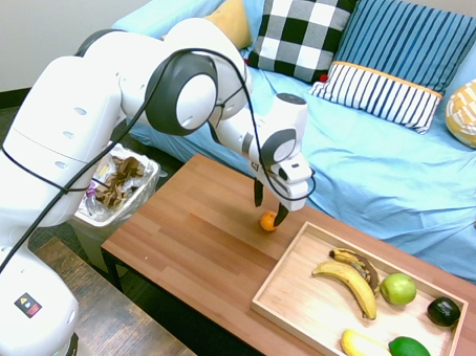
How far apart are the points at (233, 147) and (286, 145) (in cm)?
11.4
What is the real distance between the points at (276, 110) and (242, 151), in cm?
11.1
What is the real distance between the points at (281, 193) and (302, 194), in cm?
5.6
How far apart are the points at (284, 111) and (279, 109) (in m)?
0.012
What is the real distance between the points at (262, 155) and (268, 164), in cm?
3.2
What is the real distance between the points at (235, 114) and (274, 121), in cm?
22.0
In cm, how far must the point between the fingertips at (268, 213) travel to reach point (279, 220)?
5.3
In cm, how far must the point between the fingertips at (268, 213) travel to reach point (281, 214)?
7.2
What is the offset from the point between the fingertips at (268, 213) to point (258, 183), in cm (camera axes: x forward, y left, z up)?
-1.2, 3.0, 7.9
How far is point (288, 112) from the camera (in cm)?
88.8
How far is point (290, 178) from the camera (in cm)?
94.9
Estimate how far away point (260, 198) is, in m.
1.147
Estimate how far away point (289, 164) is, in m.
0.968
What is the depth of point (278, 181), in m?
1.023
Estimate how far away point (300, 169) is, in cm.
96.5
